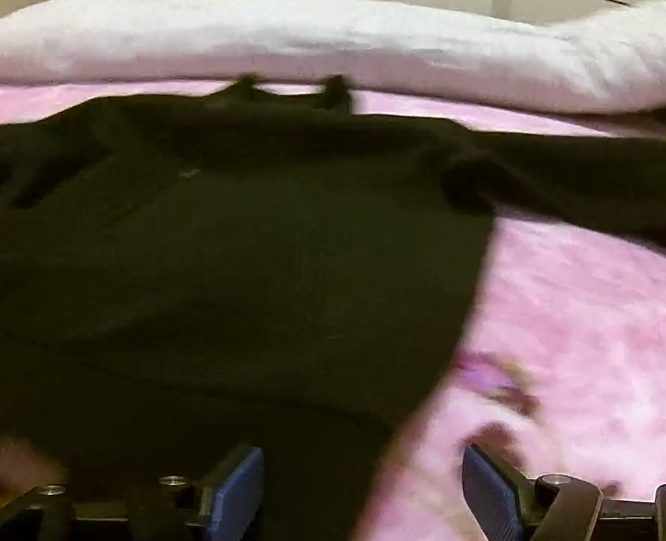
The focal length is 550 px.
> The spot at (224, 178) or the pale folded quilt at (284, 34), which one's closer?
spot at (224, 178)
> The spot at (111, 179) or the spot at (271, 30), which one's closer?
spot at (111, 179)
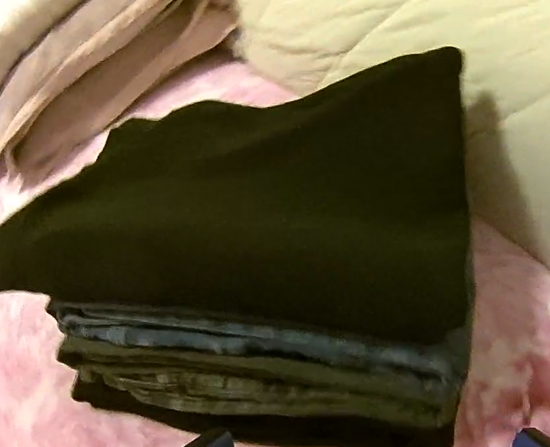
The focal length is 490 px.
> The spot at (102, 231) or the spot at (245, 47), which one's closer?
spot at (102, 231)
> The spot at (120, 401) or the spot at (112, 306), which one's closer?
spot at (112, 306)
